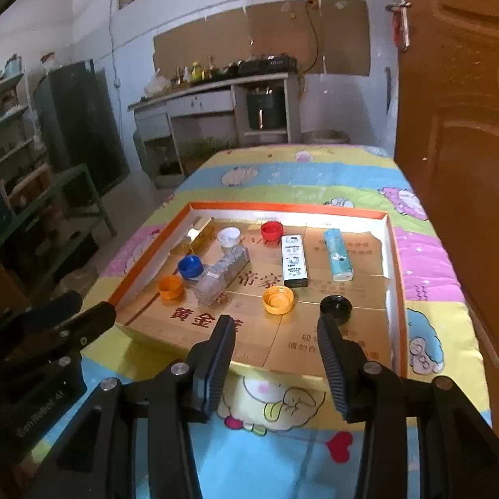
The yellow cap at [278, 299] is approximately 3.1 cm in width.
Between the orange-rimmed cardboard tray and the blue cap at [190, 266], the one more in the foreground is the orange-rimmed cardboard tray.
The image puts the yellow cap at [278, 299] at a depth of 24.6 cm.
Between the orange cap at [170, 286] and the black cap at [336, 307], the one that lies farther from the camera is the orange cap.
